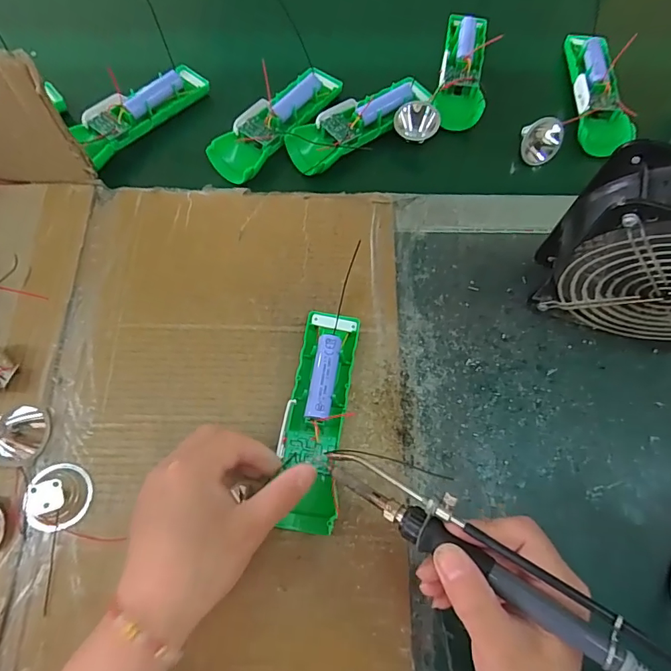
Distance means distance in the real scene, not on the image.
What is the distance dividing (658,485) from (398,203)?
30.3 cm

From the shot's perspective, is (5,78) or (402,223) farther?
(402,223)

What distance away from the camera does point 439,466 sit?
352mm

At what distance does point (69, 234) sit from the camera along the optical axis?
0.40 metres

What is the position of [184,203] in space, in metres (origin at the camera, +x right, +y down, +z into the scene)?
(-0.134, -0.117, 0.415)

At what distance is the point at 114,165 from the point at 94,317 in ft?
0.53

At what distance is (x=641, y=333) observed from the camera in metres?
0.37

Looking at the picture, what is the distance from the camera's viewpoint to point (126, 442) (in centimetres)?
34.7

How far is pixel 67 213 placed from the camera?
0.40 m

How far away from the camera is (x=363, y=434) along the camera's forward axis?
0.35 meters

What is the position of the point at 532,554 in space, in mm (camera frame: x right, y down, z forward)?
(101, 113, 239)

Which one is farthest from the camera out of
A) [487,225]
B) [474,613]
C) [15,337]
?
[487,225]

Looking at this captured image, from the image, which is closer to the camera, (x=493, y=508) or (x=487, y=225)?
(x=493, y=508)

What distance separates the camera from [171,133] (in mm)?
489

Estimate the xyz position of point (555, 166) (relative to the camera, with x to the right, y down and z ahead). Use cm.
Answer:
(20.7, -15.9, 43.9)

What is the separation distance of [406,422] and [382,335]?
7.2 cm

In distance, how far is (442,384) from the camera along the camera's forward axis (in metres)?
0.38

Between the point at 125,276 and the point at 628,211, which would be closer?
the point at 628,211

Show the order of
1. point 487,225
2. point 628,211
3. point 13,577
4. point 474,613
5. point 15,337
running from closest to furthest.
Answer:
point 474,613 → point 628,211 → point 13,577 → point 15,337 → point 487,225

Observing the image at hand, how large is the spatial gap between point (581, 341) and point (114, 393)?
1.231ft

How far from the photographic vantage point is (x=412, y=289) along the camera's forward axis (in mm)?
400

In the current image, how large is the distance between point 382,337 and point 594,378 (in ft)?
0.56

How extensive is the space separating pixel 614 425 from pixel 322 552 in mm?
242
